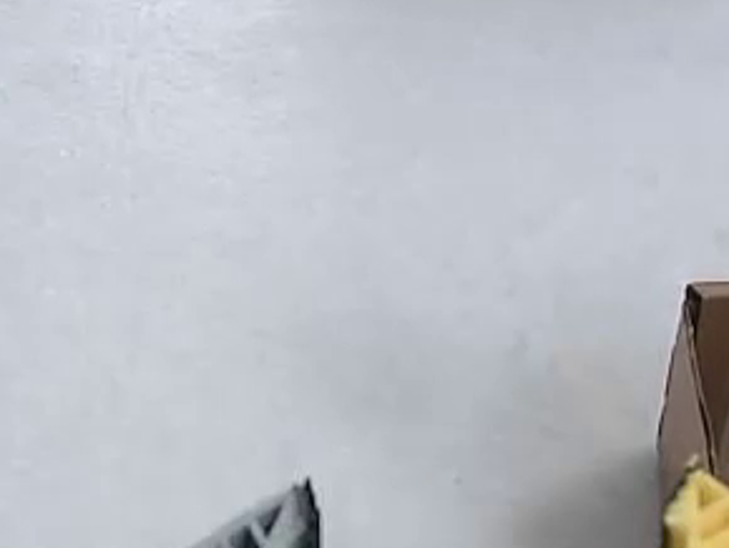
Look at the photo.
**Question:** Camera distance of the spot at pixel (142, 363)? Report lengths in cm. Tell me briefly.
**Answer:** Close to 28.8 cm.

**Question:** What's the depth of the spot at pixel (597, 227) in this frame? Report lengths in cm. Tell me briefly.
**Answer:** Roughly 31.7 cm.

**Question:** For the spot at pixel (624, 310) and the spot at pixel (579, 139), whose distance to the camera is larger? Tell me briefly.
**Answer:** The spot at pixel (579, 139) is the farther one.

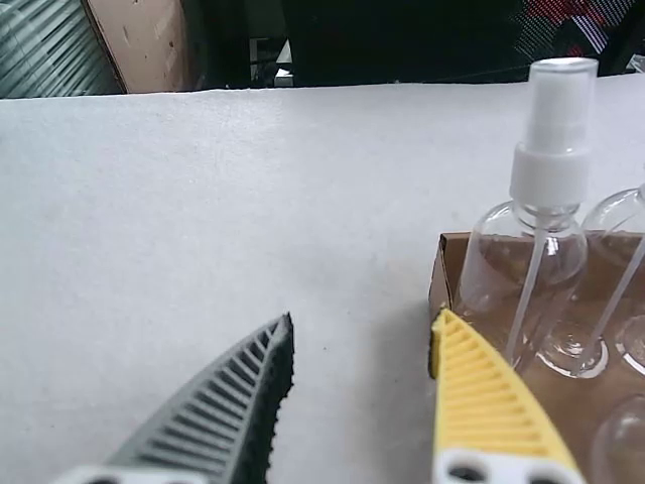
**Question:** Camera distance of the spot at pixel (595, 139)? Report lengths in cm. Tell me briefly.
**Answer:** Close to 37.3 cm.

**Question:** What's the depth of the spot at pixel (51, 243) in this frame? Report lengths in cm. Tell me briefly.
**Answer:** Roughly 30.5 cm.

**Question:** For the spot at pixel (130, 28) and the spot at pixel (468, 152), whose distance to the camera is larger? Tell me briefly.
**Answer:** The spot at pixel (130, 28) is the farther one.

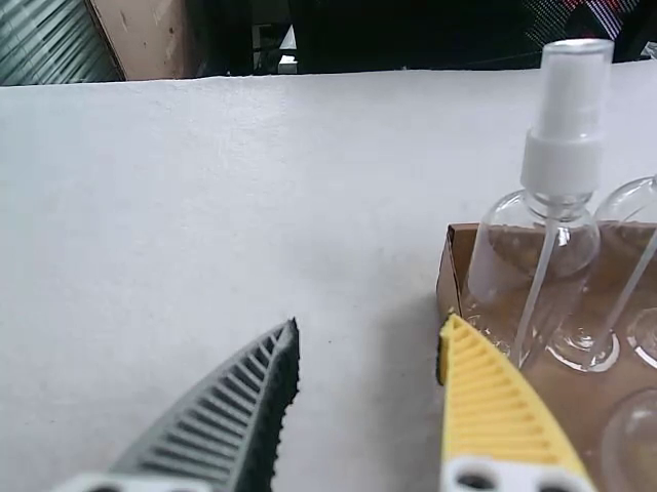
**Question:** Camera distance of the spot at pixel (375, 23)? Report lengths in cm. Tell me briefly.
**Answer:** Close to 55.9 cm.

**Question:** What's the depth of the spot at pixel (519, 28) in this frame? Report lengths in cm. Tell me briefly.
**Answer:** Roughly 56.3 cm.

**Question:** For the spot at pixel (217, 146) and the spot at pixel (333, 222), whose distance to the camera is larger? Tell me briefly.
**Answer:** The spot at pixel (217, 146) is the farther one.

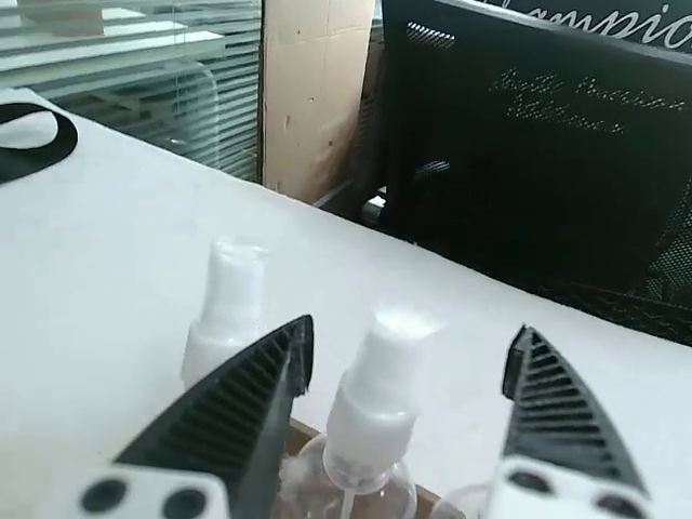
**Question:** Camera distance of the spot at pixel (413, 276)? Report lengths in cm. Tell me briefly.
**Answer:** Close to 39.0 cm.

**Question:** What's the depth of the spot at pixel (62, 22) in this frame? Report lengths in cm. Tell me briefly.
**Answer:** Roughly 72.2 cm.

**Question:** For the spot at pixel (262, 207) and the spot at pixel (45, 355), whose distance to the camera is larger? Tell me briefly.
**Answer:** The spot at pixel (262, 207) is the farther one.

